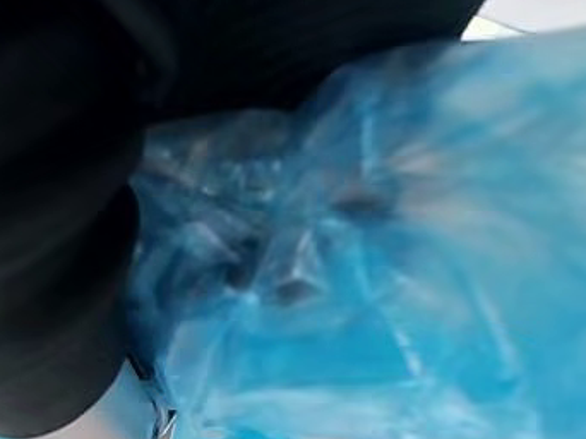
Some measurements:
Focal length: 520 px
What is the distance between the camera and point 578,366?
About 9.0cm.
Compute the depth of point 163,247 in camera coordinates.
It's about 8.7cm away.
Depth to point 257,270, please.
Roughly 8.4cm.
